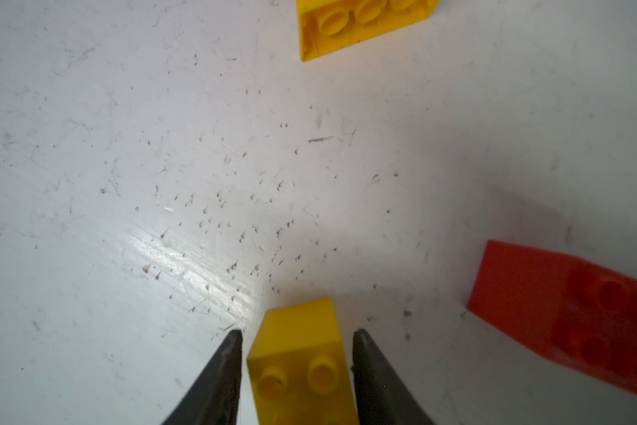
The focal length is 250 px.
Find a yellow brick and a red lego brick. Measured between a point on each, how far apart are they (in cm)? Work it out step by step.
Yellow brick: pixel (298, 372), depth ≈ 7.6 cm
Red lego brick: pixel (575, 310), depth ≈ 7.8 cm
Offset across the image ≈ 8.9 cm
Depth offset = 7.8 - 7.6 = 0.2 cm
Distance = sqrt(offset across the image^2 + depth offset^2) = sqrt(8.9^2 + 0.2^2) = 8.9 cm
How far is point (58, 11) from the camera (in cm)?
12.7
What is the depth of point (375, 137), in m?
0.118
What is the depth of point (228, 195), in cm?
12.0
